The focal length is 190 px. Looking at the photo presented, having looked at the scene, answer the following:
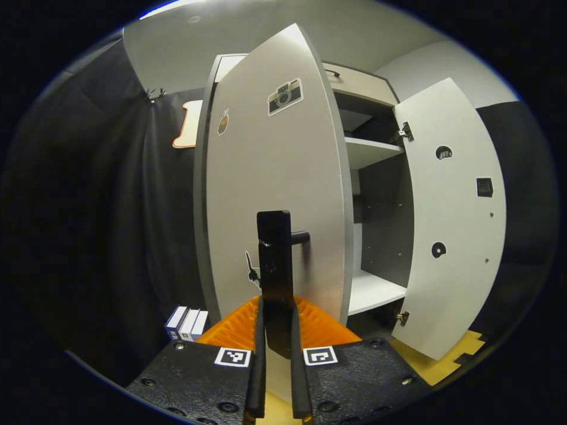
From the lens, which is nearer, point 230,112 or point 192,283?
point 230,112

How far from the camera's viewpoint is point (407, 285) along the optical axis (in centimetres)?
40.8

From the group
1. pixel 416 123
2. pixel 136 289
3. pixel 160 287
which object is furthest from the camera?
pixel 160 287

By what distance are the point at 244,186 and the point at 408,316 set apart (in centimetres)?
56.7

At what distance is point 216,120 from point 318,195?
249mm

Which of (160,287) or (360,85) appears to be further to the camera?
(160,287)

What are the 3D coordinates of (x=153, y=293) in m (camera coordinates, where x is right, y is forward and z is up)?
(-0.547, 0.592, -0.391)

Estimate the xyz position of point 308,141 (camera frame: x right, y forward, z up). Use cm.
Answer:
(2.0, 14.3, 6.6)

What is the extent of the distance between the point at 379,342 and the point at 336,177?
0.12 m

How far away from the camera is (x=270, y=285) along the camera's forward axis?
0.11 metres

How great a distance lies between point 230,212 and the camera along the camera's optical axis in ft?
0.74

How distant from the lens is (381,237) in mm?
551

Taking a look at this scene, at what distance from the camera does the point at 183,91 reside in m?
0.68

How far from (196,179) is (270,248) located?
23.1 centimetres

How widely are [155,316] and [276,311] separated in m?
0.80

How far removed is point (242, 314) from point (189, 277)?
711mm

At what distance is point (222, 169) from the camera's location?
241 mm

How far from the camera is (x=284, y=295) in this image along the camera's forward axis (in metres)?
0.11

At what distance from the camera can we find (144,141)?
2.068 ft

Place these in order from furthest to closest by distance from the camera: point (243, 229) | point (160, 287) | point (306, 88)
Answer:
point (160, 287)
point (243, 229)
point (306, 88)

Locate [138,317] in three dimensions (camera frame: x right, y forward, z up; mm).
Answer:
(-538, 439, -445)

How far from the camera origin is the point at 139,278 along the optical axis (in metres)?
0.53
